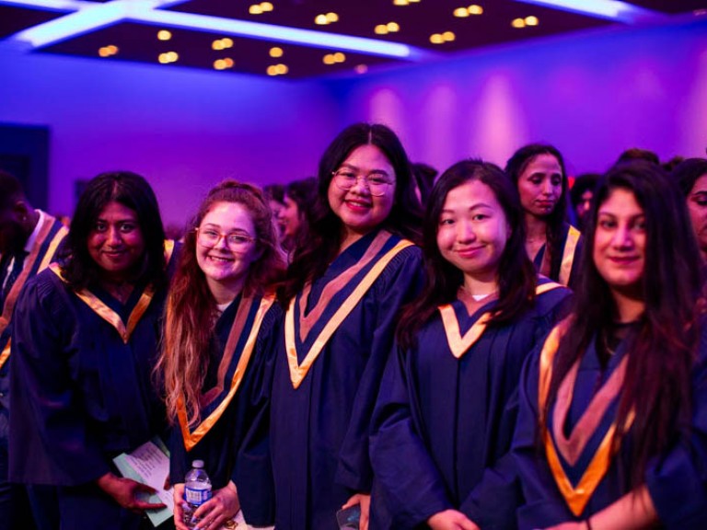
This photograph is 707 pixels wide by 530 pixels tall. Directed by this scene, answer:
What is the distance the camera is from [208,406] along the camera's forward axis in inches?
140

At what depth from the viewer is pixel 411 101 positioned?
42.7ft

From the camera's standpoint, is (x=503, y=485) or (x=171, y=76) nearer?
(x=503, y=485)

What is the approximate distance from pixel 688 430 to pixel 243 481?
5.46 feet

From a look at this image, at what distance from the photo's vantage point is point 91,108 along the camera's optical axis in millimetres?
12516

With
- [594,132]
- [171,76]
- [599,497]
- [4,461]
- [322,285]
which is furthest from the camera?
[171,76]

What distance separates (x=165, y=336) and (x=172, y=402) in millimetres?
248

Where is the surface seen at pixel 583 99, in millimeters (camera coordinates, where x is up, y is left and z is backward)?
(1758, -2443, -10945)

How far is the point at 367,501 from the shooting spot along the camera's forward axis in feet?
10.3

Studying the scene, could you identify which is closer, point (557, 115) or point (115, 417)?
point (115, 417)

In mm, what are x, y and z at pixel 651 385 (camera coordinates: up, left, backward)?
(-277, -681, -2354)

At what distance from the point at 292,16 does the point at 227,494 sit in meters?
7.36

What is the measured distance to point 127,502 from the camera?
12.3 feet

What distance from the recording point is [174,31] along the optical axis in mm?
10430

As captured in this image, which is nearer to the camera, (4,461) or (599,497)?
(599,497)

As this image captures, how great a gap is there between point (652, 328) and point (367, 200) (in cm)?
123

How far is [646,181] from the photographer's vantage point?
243cm

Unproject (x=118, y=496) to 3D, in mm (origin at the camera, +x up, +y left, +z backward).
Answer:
(-842, 855, -3742)

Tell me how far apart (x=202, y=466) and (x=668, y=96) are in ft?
25.8

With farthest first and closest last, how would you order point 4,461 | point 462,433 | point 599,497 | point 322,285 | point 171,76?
point 171,76, point 4,461, point 322,285, point 462,433, point 599,497

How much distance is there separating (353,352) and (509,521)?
0.86 meters

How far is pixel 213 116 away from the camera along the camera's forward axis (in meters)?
13.6

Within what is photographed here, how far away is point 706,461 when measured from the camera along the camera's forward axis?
7.56 feet
